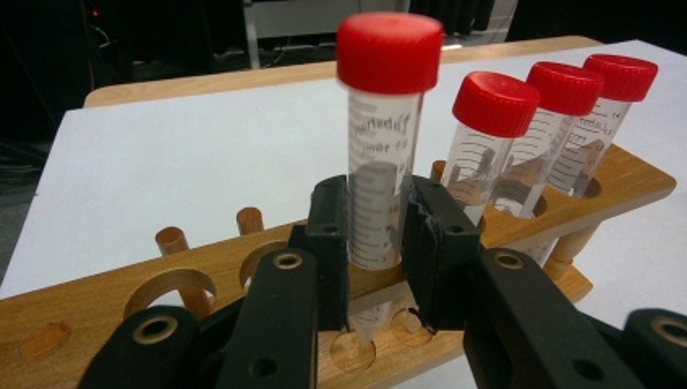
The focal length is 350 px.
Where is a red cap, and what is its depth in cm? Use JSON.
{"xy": [389, 42], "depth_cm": 5.9}
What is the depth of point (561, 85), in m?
0.101
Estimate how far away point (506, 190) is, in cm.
12.5
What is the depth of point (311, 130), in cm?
32.1
